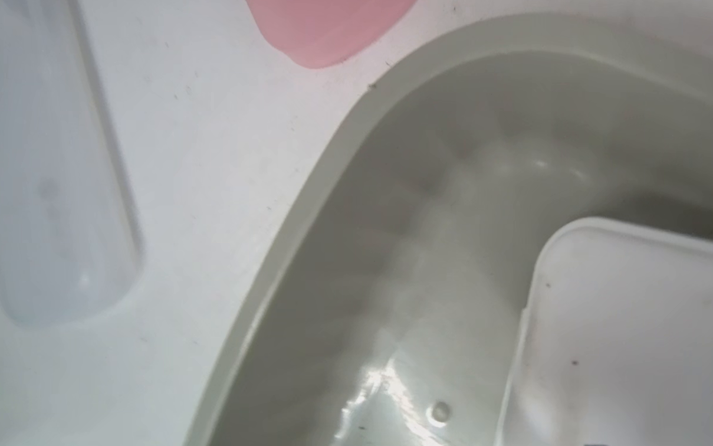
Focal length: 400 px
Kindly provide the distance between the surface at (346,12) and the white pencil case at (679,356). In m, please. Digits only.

0.172

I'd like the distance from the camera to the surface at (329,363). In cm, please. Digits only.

16.7

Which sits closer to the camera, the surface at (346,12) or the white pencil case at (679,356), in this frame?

white pencil case at (679,356)

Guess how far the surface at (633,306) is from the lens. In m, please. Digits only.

0.108

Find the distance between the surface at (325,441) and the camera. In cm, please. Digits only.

17.6

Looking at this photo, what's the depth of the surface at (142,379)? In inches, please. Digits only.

8.8

